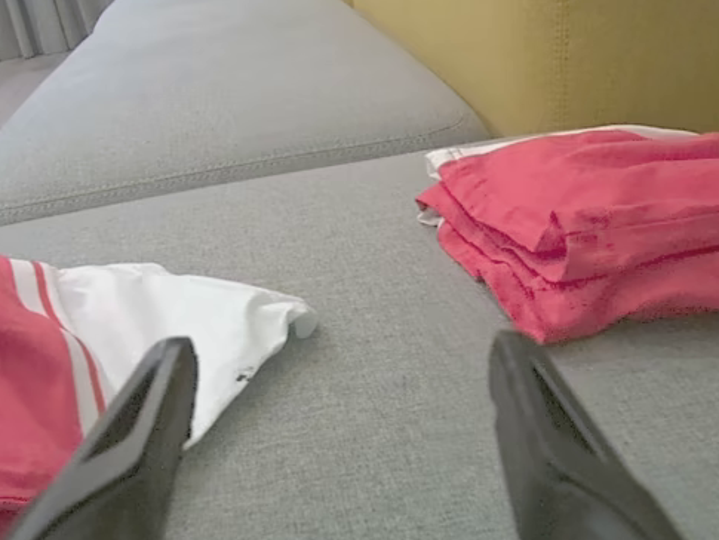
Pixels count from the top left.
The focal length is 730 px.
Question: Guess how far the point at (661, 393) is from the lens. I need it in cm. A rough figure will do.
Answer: 26

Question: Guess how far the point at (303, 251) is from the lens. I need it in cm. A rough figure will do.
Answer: 38

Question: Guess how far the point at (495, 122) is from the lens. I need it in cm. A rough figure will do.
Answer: 76

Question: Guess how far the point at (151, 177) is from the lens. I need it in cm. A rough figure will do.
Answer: 67

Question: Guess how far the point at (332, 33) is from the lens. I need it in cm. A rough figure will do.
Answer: 104

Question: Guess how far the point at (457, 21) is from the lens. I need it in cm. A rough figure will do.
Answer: 85

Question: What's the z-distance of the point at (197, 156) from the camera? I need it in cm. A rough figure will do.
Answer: 68

